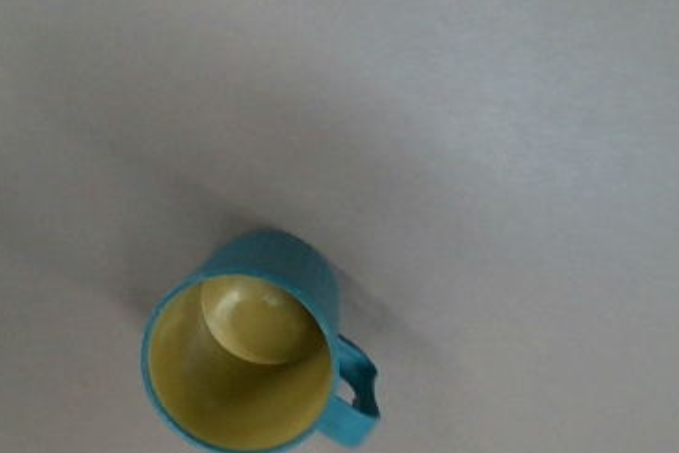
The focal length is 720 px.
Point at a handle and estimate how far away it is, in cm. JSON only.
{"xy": [345, 424], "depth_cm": 33.3}
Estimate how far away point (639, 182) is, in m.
0.349
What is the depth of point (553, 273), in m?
0.365
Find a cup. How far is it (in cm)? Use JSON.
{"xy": [245, 355], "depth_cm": 39.2}
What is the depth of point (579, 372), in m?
0.375
